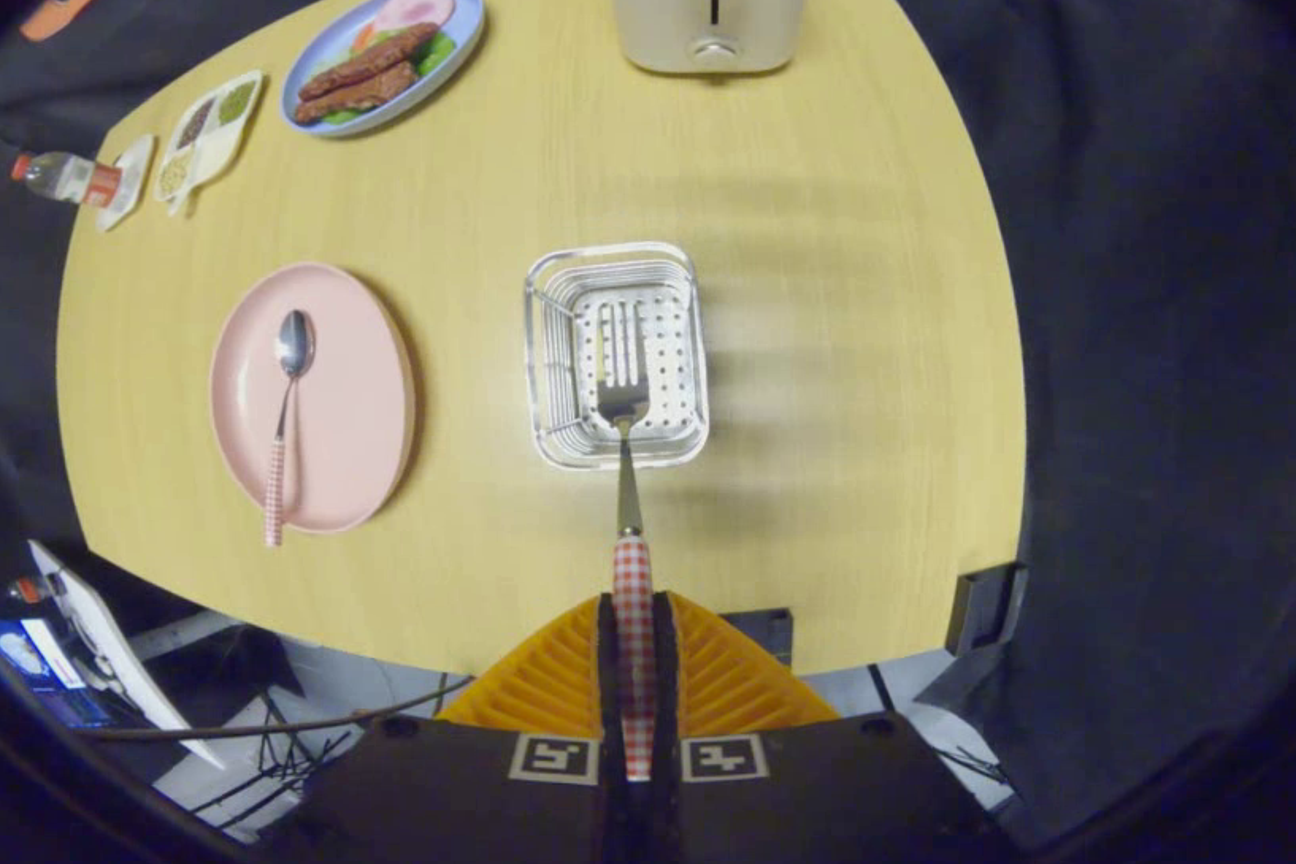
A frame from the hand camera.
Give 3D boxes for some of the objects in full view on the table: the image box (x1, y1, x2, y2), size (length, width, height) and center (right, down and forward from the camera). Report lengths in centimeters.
1. pink plate: [209, 263, 414, 533]; [22.2, 20.7, 2.6]; [-26.0, -1.7, 31.7] cm

